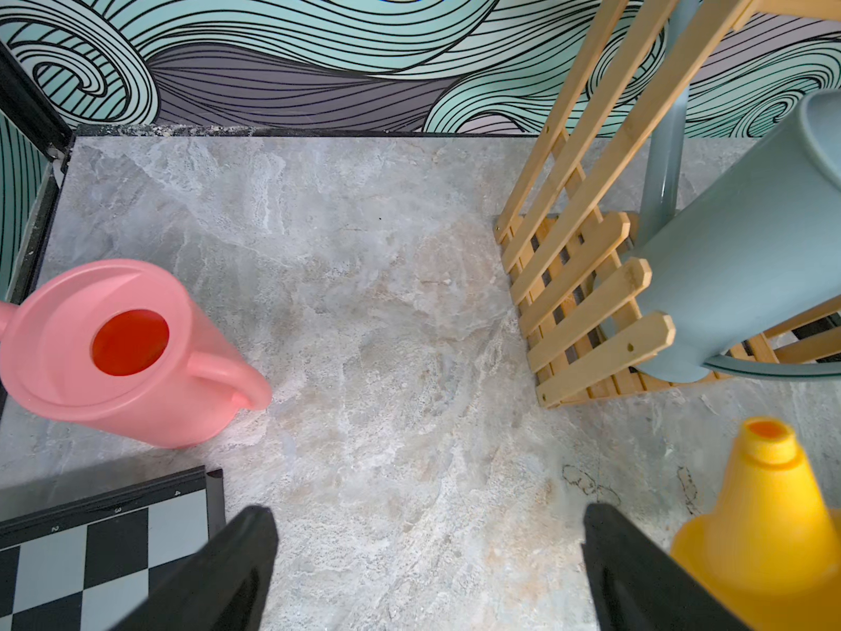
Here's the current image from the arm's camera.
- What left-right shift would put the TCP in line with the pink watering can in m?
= left 0.192
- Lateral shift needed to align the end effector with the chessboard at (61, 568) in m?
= left 0.230
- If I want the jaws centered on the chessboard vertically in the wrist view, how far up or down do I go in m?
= down 0.141
